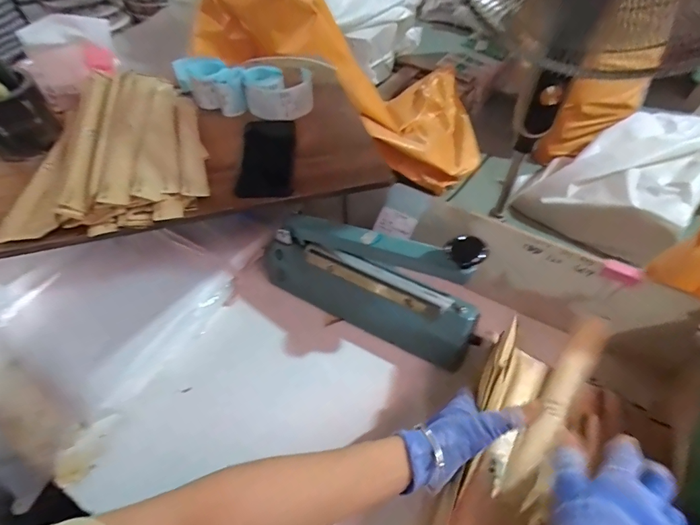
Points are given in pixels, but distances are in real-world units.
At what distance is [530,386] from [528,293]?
6.90 inches

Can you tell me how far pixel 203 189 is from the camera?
528 millimetres

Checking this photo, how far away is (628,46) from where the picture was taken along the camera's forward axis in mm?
544

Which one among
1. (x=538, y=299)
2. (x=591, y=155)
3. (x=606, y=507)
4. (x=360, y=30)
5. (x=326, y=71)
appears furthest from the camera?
(x=360, y=30)

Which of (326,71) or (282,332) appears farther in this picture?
(326,71)

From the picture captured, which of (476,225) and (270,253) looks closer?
(476,225)

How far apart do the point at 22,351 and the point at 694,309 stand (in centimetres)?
84.5

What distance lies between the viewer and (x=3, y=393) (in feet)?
1.75

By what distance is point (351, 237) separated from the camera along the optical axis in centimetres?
53.3

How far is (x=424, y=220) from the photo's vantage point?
1.846ft

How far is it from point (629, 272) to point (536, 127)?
0.32 meters

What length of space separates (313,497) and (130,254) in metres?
0.45

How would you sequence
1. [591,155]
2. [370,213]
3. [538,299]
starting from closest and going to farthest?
[538,299], [370,213], [591,155]

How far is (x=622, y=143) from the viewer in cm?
133.5

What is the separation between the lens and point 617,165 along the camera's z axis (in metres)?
1.32

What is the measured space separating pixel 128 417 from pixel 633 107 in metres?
1.82

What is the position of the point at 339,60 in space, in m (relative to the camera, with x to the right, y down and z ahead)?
(-0.036, -0.689, 1.401)

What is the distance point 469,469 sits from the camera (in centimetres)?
38.6

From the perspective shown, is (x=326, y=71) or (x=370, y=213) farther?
(x=326, y=71)

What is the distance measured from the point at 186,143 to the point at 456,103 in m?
1.41

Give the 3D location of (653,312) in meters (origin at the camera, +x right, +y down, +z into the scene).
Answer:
(0.369, 0.061, 0.500)

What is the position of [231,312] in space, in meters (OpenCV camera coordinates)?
(-0.173, 0.074, 0.604)

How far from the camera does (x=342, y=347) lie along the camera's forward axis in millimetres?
559
